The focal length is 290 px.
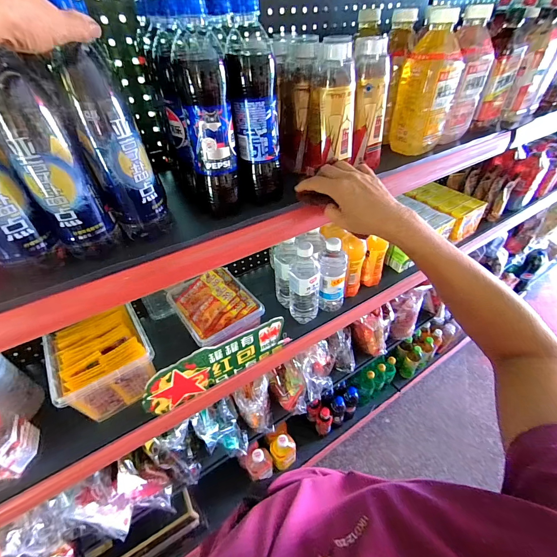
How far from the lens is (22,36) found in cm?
20.9

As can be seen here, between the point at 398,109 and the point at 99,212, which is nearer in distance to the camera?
the point at 99,212

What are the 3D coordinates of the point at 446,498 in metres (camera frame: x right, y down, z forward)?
(0.146, 0.191, 0.248)

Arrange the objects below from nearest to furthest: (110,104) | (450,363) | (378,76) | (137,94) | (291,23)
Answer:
(110,104) → (378,76) → (137,94) → (291,23) → (450,363)

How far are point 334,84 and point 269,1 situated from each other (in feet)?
0.88

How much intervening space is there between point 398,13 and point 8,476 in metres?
1.03

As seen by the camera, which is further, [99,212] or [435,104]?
[435,104]

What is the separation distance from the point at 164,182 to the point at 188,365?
35.4cm

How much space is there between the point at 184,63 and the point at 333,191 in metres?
0.22

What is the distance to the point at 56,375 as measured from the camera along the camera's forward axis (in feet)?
1.69

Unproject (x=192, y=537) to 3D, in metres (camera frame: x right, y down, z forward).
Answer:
(-0.309, 0.933, 1.050)

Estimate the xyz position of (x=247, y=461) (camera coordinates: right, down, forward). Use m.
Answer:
(-0.115, 0.703, 1.118)

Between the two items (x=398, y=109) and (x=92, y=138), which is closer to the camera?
(x=92, y=138)

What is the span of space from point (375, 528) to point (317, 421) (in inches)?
41.22

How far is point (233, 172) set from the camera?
1.326ft

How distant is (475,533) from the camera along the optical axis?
207 millimetres

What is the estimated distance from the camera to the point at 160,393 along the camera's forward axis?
53.4 centimetres

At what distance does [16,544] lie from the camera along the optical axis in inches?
23.75

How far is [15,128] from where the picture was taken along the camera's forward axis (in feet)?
0.91

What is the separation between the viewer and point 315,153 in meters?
0.47

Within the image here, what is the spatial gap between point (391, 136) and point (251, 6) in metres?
0.37

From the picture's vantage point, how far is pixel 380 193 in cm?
37.9

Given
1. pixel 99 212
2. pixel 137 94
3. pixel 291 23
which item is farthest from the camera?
pixel 291 23
